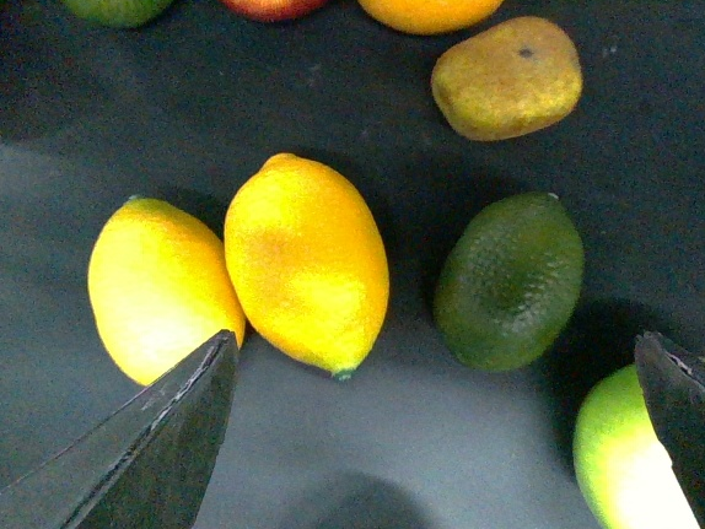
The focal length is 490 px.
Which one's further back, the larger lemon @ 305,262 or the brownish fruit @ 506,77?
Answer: The brownish fruit is farther.
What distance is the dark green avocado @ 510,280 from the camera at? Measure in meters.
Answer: Looks like 0.191 meters.
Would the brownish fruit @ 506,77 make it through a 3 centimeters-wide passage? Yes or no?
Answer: No.
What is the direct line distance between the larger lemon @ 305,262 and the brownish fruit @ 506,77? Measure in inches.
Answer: I get 4.8 inches.
